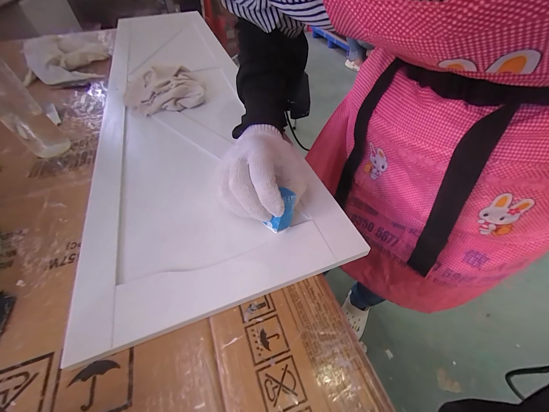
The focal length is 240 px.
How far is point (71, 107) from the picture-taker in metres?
0.501

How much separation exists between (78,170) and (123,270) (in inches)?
9.36

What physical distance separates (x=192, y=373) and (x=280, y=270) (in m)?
0.116

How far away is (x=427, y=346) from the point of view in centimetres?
88.0

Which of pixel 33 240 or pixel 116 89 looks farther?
pixel 116 89

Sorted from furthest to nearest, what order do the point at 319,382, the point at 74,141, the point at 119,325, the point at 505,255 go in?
the point at 74,141
the point at 505,255
the point at 119,325
the point at 319,382

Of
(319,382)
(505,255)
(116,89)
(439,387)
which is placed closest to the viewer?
(319,382)

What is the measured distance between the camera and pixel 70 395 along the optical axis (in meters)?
0.196

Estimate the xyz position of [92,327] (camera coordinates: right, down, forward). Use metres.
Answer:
(-0.163, 0.108, 0.216)

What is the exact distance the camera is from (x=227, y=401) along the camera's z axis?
0.623 feet

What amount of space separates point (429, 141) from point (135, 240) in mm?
361

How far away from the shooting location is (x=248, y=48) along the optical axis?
0.341 m

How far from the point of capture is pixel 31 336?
224 mm

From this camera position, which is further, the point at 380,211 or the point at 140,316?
the point at 380,211

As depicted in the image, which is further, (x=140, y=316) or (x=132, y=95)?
(x=132, y=95)

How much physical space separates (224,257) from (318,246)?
0.103 metres

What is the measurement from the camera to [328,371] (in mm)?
200

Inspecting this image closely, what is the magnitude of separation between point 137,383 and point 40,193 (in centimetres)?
31.8

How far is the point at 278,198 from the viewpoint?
240 millimetres

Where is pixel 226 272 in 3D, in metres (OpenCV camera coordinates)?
(-0.050, 0.069, 0.250)

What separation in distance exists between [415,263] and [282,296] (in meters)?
0.229

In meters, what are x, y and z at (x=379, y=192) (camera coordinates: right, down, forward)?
(0.175, -0.023, 0.403)

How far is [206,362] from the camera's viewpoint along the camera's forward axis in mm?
207
